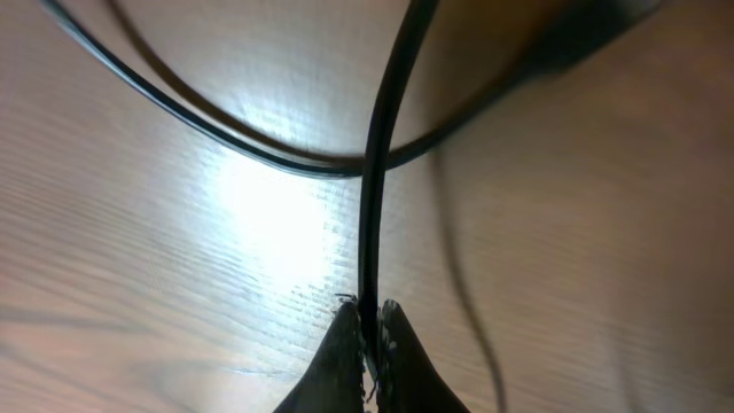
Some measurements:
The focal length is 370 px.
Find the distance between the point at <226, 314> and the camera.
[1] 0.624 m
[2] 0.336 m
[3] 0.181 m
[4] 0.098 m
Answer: [3] 0.181 m
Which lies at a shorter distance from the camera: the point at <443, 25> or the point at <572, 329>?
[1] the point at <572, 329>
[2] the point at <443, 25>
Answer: [2] the point at <443, 25>
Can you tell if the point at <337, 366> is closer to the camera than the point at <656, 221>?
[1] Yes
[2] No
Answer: [1] Yes
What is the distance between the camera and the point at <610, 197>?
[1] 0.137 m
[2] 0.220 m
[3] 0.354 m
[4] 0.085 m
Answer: [1] 0.137 m
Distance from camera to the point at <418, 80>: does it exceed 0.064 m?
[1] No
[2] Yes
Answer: [2] Yes
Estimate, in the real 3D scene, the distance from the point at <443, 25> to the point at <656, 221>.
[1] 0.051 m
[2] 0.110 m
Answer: [2] 0.110 m
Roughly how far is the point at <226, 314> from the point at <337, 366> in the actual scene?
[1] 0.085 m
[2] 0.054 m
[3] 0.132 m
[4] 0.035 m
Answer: [3] 0.132 m
